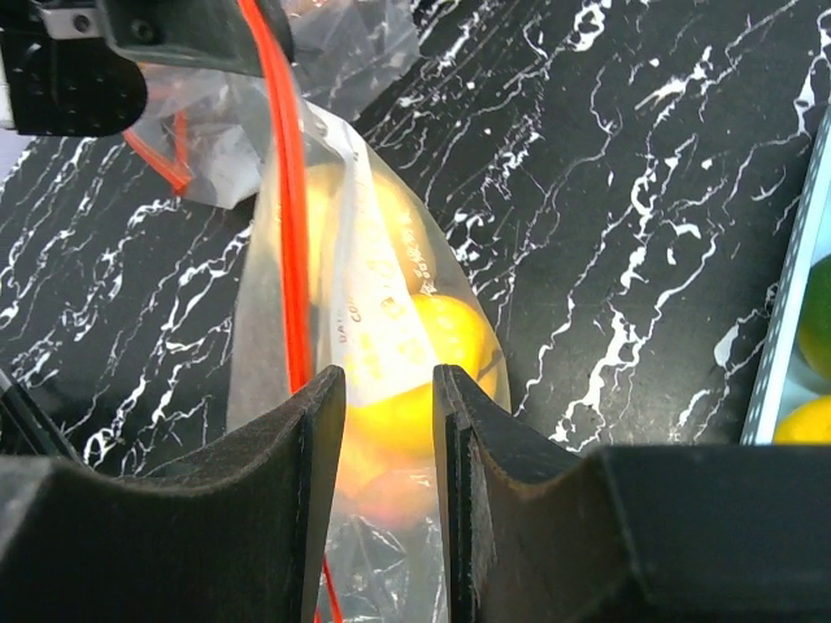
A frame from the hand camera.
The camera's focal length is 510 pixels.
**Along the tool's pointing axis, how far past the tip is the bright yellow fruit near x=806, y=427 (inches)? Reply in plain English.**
The gripper's remaining advance to be level with the bright yellow fruit near x=806, y=427 is 0.9 inches.

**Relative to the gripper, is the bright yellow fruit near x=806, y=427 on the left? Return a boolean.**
false

